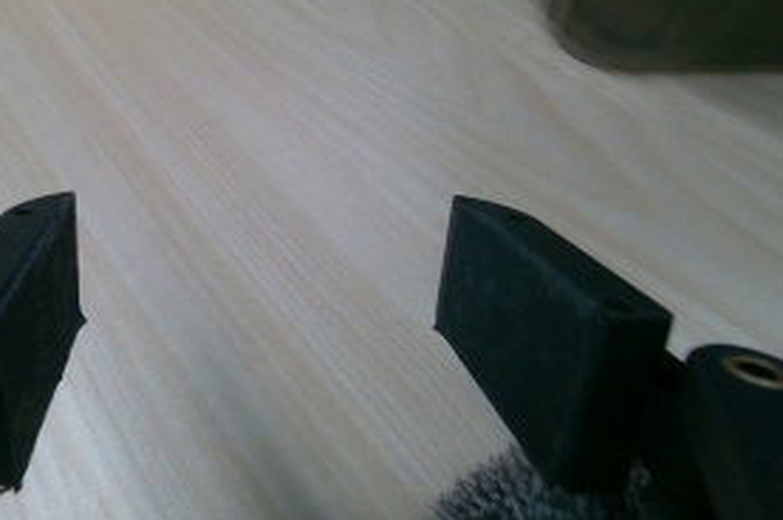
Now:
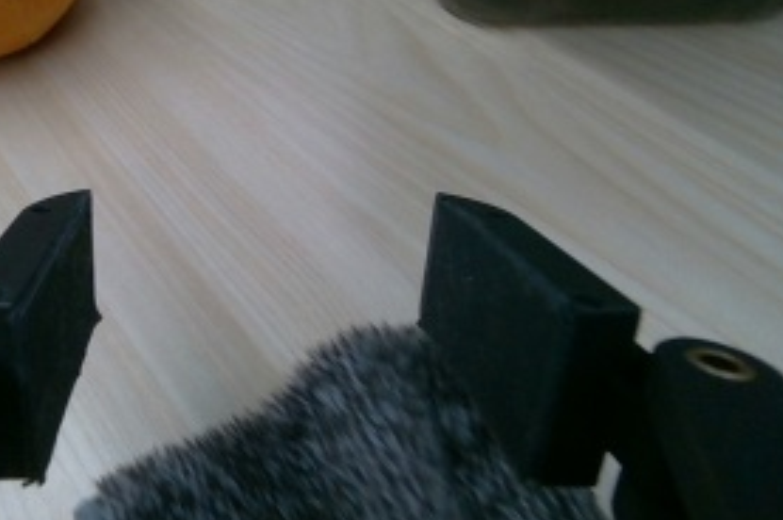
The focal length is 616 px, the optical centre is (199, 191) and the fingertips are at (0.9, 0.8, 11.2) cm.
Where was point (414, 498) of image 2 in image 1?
out of view
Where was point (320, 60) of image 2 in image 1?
[426, 108]
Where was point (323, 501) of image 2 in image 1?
out of view
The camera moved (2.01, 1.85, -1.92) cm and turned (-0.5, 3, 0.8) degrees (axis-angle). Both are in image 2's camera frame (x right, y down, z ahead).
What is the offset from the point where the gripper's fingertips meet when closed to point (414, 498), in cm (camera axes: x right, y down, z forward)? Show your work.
Match in image 1: out of view, so can't triangulate
Depth: about 11.8 cm
Right of the camera = (x - centre x) * depth / focal length = (414 - 199) * 11.8 / 616 = 4.1 cm
Down from the camera = (y - centre y) * depth / focal length = (498 - 191) * 11.8 / 616 = 5.9 cm
Offset = (right, down, depth) - fingertips = (4.1, 5.9, 11.8) - (0.9, 0.8, 11.2) = (3.2, 5.1, 0.6) cm
Would the fingertips close on that exact spot? no
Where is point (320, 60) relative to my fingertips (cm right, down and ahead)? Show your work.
Match in image 1: (426, 108)
Lens distortion: small
Without the rotation = (426, 108) rotated by (0.5, -3, -0.8) degrees = (389, 101)
Disparity in x = 389 - 320 = 69 px
Pixels from centre = 389 - 199 = 190 px
Depth = (focal length * move right - pixels from centre * move ahead) / disparity = (616 * 2.01 - 190 * (-1.92)) / 69 = (1238.16 - (-364.8)) / 69 = 1602.96 / 69 = 23.2 cm
Right of the camera = (x - centre x) * depth / focal length = (320 - 199) * 23.2 / 616 = 4.6 cm
Down from the camera = (y - centre y) * depth / focal length = (60 - 191) * 23.2 / 616 = -4.9 cm
Offset = (right, down, depth) - fingertips = (4.6, -4.9, 23.2) - (0.9, 0.8, 11.2) = (3.7, -5.7, 12.0) cm
Would the fingertips close on that exact spot? no
